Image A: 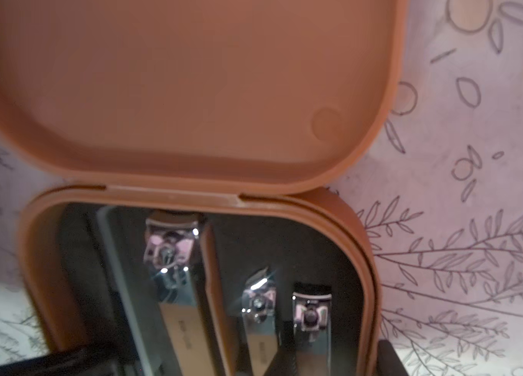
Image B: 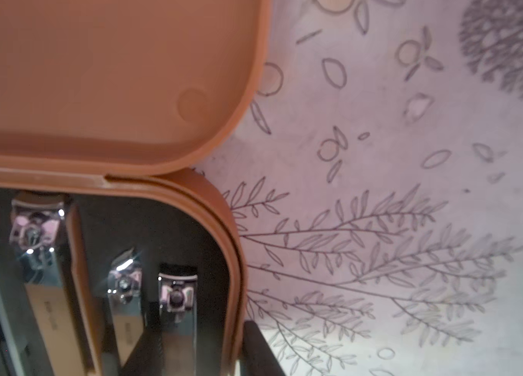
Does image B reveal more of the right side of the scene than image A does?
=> yes
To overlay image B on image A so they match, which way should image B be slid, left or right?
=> right
